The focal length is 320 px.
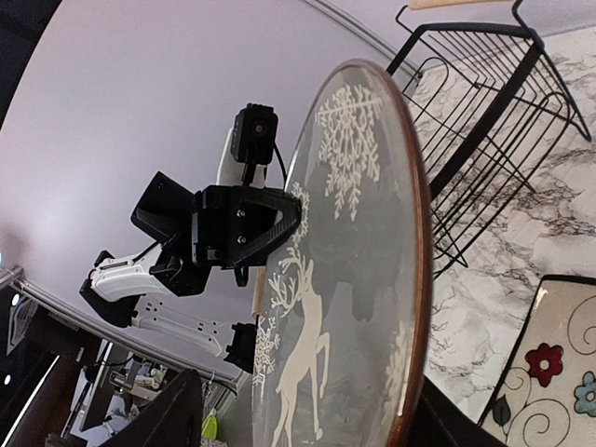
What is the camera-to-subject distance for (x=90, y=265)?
71.5cm

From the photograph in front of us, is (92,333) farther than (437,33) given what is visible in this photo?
Yes

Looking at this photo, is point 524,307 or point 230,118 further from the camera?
point 230,118

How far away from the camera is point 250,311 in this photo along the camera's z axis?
812mm

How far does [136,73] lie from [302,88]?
404 millimetres

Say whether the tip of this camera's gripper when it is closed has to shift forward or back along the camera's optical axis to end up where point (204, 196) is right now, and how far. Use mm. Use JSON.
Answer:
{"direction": "forward", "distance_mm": 162}

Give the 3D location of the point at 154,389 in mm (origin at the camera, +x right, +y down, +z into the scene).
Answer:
(-606, 752, 1210)

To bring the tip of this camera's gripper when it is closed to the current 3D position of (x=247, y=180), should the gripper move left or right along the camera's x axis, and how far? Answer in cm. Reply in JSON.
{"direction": "left", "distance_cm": 4.0}

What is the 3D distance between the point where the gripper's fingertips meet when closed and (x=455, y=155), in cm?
23.6

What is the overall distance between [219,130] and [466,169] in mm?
534

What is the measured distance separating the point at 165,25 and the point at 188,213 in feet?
1.930

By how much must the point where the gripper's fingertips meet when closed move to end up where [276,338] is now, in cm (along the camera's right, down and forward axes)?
(-1.0, 2.7, 11.2)

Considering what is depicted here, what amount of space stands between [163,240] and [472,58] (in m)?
0.654

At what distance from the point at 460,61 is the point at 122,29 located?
786mm

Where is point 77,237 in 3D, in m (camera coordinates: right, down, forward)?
(-0.541, 0.043, 0.696)

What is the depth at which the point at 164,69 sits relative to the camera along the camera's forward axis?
65.7 cm

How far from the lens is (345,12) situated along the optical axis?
0.692 meters

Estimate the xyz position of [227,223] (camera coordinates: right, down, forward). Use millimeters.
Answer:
(-51, 2, 262)

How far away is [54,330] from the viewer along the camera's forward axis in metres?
0.772

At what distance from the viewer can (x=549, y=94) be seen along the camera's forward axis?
0.319 meters

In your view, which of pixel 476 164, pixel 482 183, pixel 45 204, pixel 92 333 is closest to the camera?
pixel 482 183

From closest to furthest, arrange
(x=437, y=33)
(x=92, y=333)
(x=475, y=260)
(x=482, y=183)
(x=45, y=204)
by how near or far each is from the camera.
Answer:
(x=475, y=260)
(x=482, y=183)
(x=437, y=33)
(x=45, y=204)
(x=92, y=333)

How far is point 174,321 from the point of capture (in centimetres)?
55.5

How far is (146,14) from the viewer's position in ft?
2.015

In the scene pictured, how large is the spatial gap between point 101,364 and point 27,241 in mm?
438

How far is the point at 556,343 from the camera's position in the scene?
0.200 meters

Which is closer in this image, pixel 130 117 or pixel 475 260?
pixel 475 260
